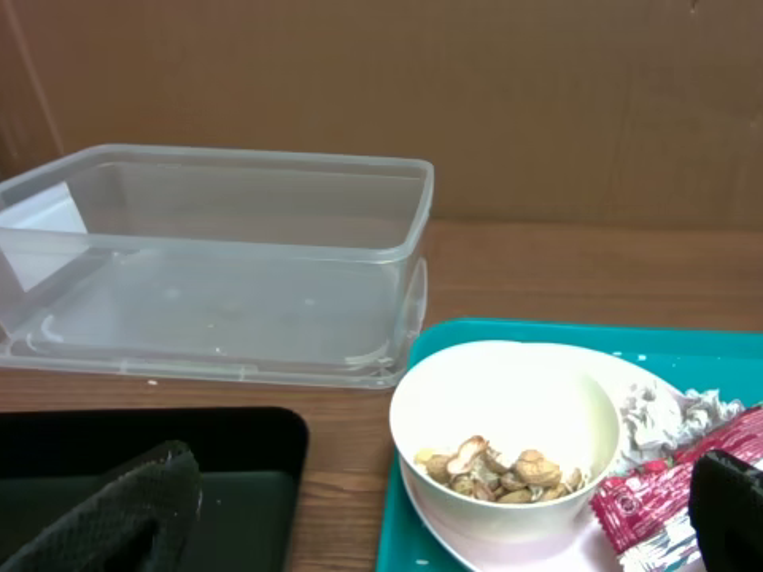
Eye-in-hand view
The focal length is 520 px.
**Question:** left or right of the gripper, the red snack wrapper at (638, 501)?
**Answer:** right

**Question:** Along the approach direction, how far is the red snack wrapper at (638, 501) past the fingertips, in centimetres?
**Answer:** 9.5 cm

